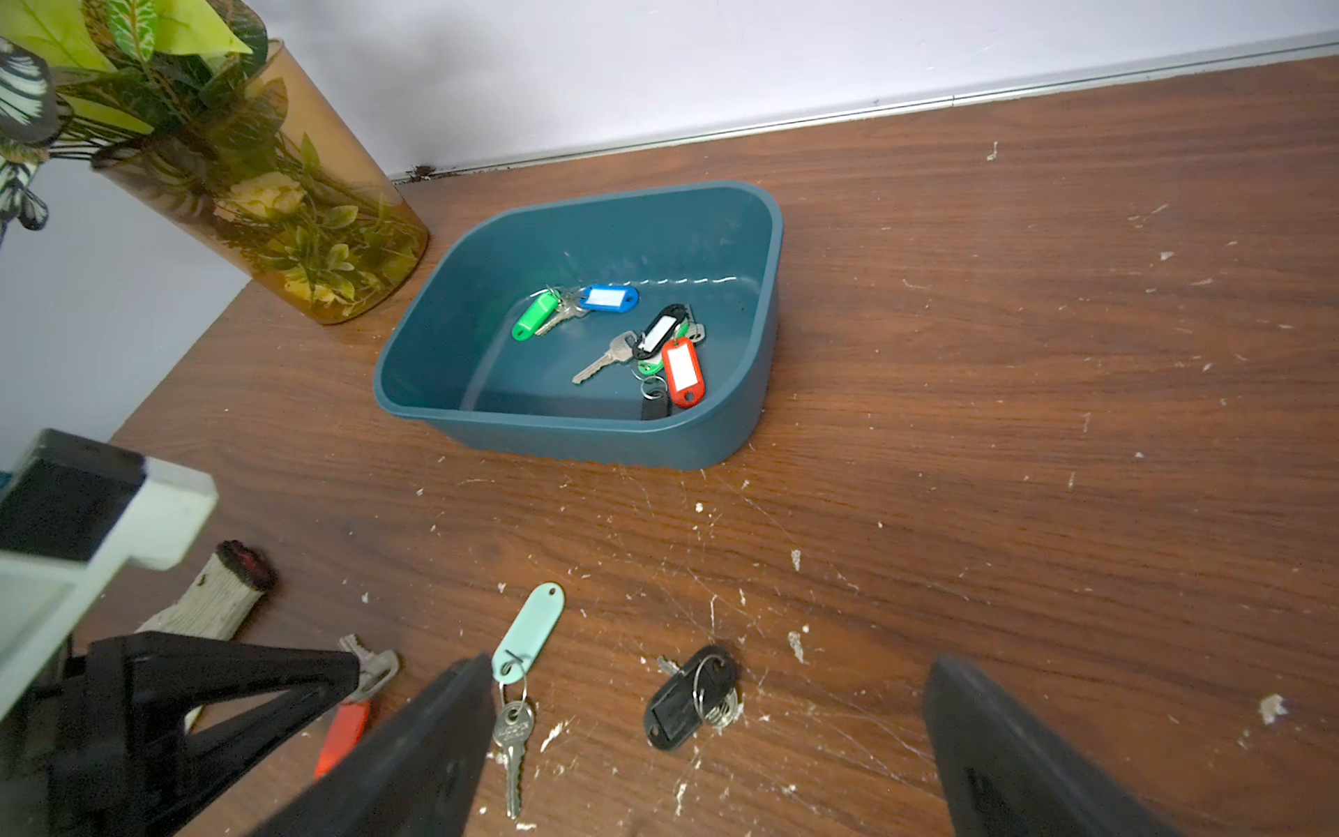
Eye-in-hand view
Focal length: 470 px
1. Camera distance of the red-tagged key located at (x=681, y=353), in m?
Approximately 0.310 metres.
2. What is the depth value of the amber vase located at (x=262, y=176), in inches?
Approximately 15.0 inches.
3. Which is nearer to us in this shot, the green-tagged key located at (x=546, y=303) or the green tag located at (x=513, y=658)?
It's the green tag.
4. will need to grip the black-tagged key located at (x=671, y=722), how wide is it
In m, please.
Best guess: 0.023 metres.
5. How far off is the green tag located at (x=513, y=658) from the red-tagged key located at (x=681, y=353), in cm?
I get 19.1 centimetres.
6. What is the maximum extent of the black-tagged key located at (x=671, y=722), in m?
Looks like 0.051 metres.
